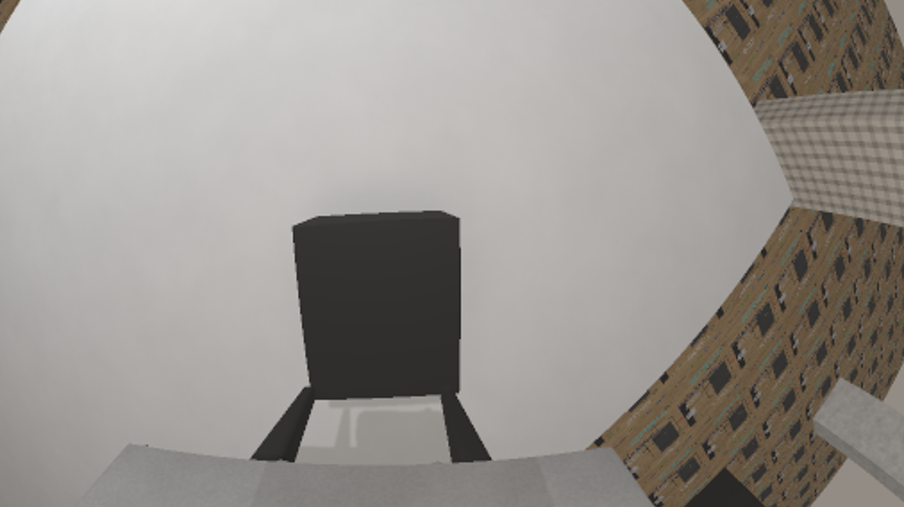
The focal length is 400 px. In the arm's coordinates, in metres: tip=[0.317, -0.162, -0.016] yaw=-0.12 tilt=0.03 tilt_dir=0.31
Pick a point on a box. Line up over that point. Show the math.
Box: pixel (379, 302)
Going straight down, the gripper lands at: (379, 333)
Gap right in the picture ≈ 0.000 m
Gap up in the picture ≈ 0.018 m
Picture right, in the arm's axes = (cos(yaw), sin(yaw)) = (cos(-0.12), sin(-0.12)) = (0.993, -0.120)
Picture up, in the arm's axes = (-sin(yaw), cos(yaw)) = (0.120, 0.993)
Move = gap right * picture right + gap up * picture up = 0.000 * (0.993, -0.120) + 0.018 * (0.120, 0.993) = (0.002, 0.018) m
Target = tip + move = (0.317, -0.162) + (0.002, 0.018) = (0.319, -0.144) m
Distance to move = sqrt(0.002^2 + 0.018^2) = 0.018 m
Lined up already (within 0.02 m)? 0.018 < 0.02, so yes
